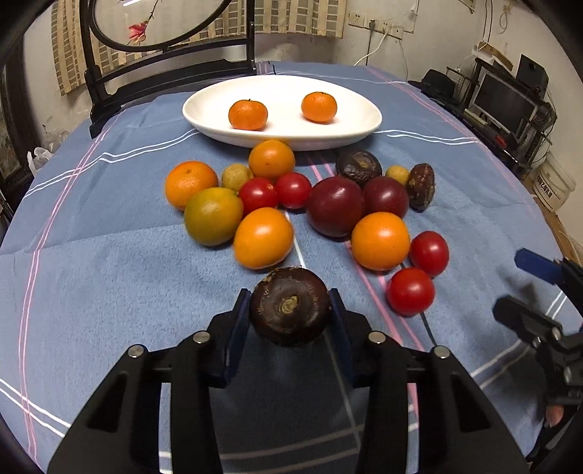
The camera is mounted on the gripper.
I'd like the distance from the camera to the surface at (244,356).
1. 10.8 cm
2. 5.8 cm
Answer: 1
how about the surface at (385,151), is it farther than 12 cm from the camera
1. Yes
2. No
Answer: 1
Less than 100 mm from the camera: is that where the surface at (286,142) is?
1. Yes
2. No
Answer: 2
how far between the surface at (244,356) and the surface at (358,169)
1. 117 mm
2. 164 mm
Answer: 2
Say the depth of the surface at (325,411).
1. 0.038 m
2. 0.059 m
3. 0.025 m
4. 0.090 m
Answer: 4
